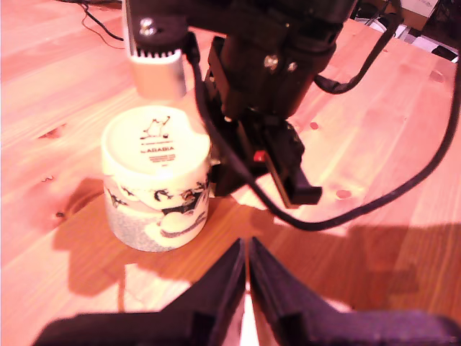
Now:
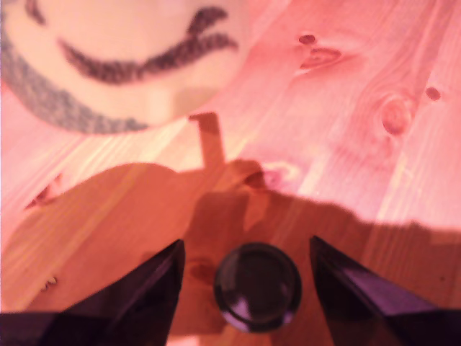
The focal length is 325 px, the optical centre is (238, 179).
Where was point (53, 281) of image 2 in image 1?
[51, 177]
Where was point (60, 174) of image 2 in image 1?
[65, 124]
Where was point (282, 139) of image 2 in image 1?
hidden
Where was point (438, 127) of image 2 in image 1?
[310, 142]
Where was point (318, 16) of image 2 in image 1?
hidden
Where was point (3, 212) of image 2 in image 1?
[23, 137]
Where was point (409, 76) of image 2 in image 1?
[303, 113]
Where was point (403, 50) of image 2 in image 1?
[305, 98]
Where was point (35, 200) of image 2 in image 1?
[46, 134]
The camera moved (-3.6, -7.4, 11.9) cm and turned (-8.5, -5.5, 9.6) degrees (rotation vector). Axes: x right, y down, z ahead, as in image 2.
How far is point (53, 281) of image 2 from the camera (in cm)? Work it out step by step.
Match in image 1: (51, 177)
Lens distortion: small
With the camera's turn undone = (51, 177) rotated by (8.5, 5.5, -9.6) degrees = (88, 157)
Disparity in y = 157 − 281 = -124 px
Pixels from centre = 157 − 179 = -22 px
Depth = (focal length × move down − pixels from centre × move ahead) / disparity = (325 × (-7.4) − (-22) × 11.9) / (-124) = (-2405 − (-261.8)) / (-124) = -2143.2 / (-124) = 17.3 cm
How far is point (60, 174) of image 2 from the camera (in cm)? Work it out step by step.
Match in image 1: (65, 124)
Lens distortion: small
With the camera's turn undone = (65, 124) rotated by (8.5, 5.5, -9.6) degrees = (88, 104)
Disparity in y = 104 − 174 = -70 px
Pixels from centre = 104 − 179 = -75 px
Depth = (focal length × move down − pixels from centre × move ahead) / disparity = (325 × (-7.4) − (-75) × 11.9) / (-70) = (-2405 − (-892.5)) / (-70) = -1512.5 / (-70) = 21.6 cm
